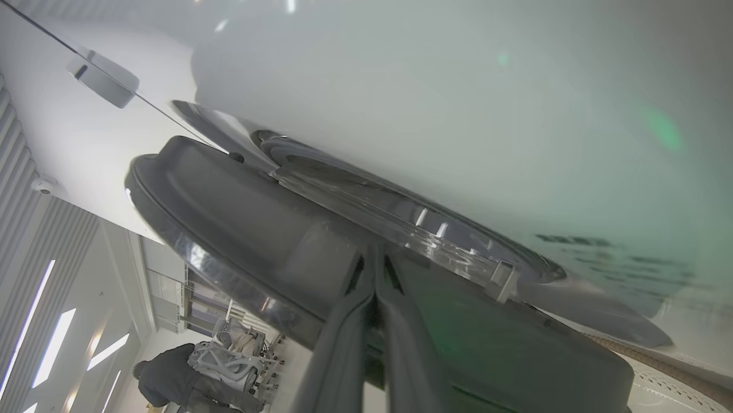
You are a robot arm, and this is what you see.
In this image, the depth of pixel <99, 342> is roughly 366 cm.
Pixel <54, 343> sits 290 cm from the camera.
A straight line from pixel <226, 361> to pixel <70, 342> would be 199 cm long.
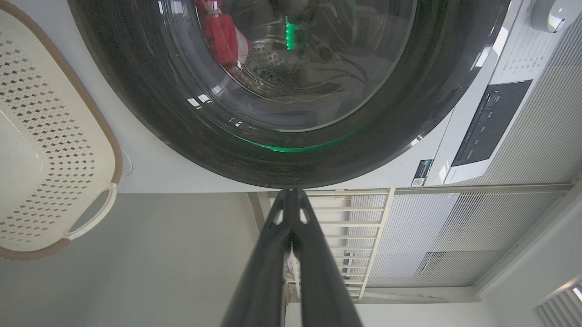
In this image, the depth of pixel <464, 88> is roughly 27 cm.
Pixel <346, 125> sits 36 cm from the camera.
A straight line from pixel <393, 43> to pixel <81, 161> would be 53 cm long.
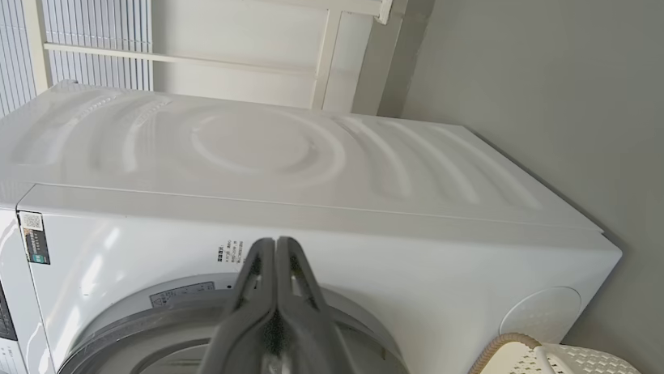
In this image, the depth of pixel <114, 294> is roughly 42 cm.
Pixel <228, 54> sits 132 cm from the camera.
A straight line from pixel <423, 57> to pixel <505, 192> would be 67 cm long.
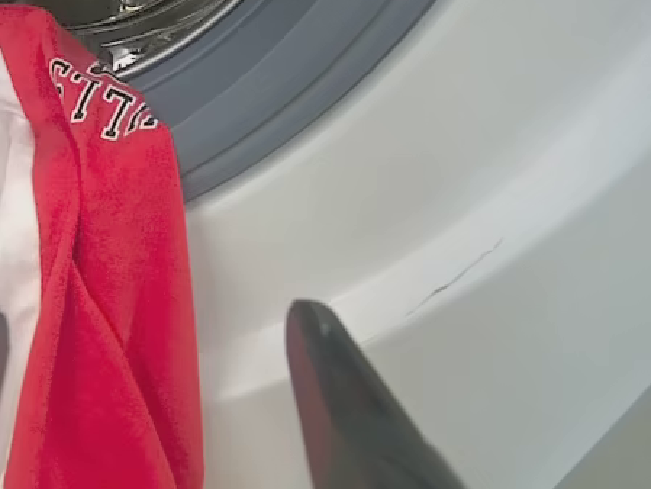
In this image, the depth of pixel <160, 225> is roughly 21 cm.
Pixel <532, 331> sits 29 cm from the camera.
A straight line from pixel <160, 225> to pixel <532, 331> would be 15 cm long.
